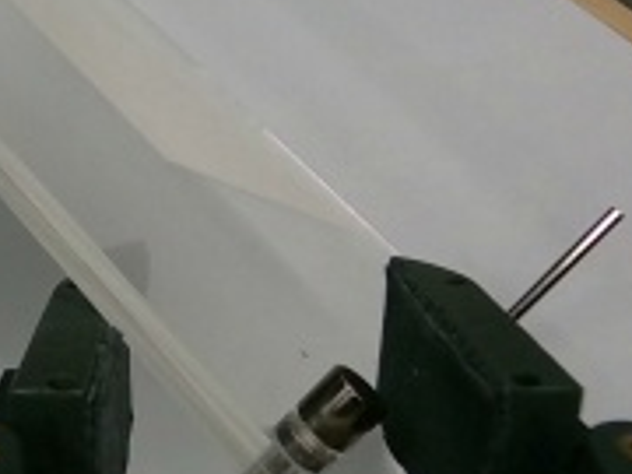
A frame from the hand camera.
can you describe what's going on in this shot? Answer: two dark gripper fingers reach in from the bottom over a pale, whitish surface. there's a long pale strip running diagonally on the left, plus a couple of shiny metal pieces near the right finger. a faint see-through sheet or shadow shows up toward the top left.
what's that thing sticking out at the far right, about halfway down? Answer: it's a thin, shiny metal rod.
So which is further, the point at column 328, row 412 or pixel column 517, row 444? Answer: The point at column 328, row 412
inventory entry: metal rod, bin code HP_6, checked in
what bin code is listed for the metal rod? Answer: the bin code listed is HP_6.
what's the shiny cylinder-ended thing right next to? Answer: it's right next to the dark gripper finger on the right.
